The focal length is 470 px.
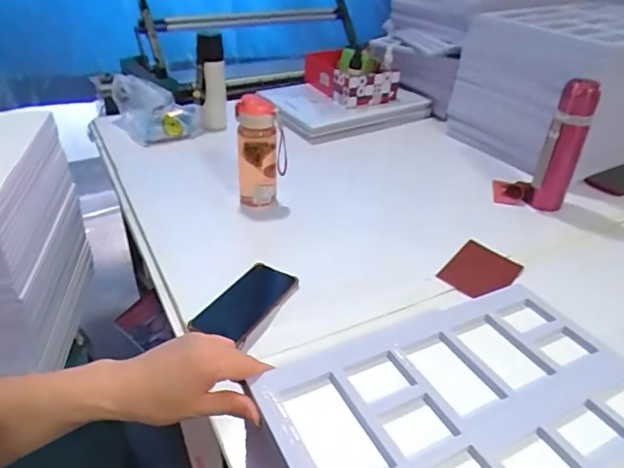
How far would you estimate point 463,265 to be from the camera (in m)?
0.81

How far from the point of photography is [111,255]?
2.04m

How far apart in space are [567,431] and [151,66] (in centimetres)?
161.9

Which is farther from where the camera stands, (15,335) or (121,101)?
(121,101)

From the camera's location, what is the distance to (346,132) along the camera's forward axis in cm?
125.6

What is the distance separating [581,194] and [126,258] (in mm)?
1721

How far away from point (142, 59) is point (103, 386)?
58.33 inches

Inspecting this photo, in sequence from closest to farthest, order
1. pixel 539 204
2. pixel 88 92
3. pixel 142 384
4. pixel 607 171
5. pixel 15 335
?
pixel 142 384
pixel 15 335
pixel 539 204
pixel 607 171
pixel 88 92

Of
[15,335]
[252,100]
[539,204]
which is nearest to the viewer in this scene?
[15,335]

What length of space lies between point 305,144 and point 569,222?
0.64 metres

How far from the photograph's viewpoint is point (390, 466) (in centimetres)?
35.4

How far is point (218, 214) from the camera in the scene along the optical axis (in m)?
0.96

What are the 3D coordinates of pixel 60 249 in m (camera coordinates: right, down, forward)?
(-0.475, 0.029, 0.878)

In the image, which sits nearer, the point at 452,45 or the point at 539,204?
the point at 539,204

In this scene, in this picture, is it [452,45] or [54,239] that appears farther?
[452,45]

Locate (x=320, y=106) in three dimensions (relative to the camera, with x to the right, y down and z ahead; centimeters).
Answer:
(2.5, -35.6, 129.6)

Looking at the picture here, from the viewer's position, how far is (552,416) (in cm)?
40.4

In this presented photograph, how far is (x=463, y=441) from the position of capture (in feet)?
1.23

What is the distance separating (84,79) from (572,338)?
1779mm

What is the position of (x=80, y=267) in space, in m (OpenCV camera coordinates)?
(-0.458, 0.066, 0.921)

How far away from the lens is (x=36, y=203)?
84.9cm

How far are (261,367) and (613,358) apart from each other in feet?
1.15

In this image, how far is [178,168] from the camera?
108.7 centimetres
